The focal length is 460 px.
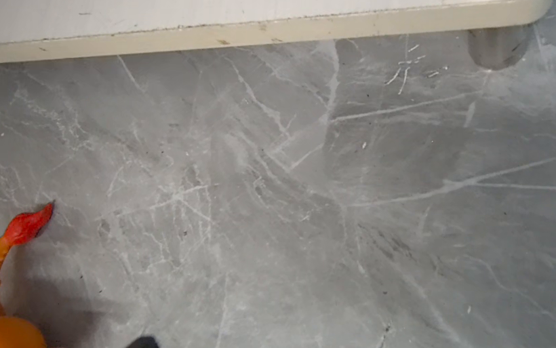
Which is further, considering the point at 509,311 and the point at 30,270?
the point at 30,270

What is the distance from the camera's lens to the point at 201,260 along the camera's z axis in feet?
0.762

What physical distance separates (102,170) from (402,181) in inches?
6.34

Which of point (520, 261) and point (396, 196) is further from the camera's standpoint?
point (396, 196)

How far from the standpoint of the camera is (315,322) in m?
0.202

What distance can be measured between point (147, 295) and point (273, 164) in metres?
0.080

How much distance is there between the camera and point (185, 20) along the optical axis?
179mm

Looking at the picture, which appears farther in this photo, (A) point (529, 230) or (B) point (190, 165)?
(B) point (190, 165)

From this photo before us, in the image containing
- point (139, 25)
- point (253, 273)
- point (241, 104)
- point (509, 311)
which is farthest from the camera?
point (241, 104)

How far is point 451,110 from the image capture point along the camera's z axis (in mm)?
191

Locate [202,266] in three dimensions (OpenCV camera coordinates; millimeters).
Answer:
(-31, 37, 231)

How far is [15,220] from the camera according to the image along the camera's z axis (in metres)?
0.273

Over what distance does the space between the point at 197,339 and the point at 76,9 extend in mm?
140

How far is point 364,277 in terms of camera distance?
0.643ft

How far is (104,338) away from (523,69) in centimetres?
22.3

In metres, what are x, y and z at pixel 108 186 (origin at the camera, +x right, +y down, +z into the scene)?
(-0.083, 0.003, 0.266)

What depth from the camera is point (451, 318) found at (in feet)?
0.581

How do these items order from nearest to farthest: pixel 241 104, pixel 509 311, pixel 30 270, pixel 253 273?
pixel 509 311 < pixel 253 273 < pixel 241 104 < pixel 30 270

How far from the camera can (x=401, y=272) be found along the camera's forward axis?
18.9 centimetres

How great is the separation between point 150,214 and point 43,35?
89 millimetres

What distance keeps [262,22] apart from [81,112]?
158 millimetres

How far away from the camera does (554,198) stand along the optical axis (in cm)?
16.5

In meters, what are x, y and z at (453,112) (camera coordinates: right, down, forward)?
(0.078, -0.025, 0.190)
